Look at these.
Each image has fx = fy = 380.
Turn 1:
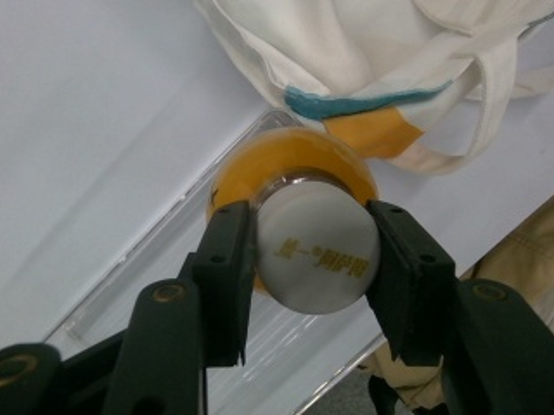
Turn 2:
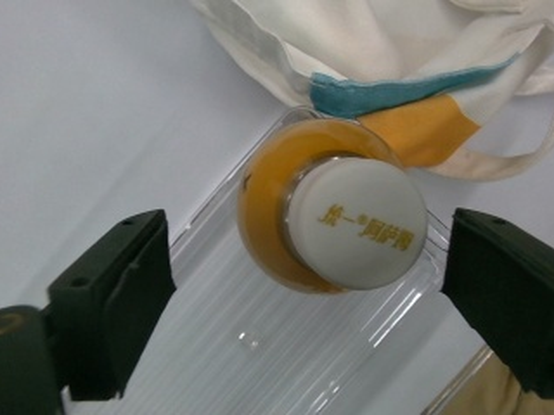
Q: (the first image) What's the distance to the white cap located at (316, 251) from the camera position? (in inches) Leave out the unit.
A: 3.5
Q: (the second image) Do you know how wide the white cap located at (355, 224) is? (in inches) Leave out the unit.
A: 1.2
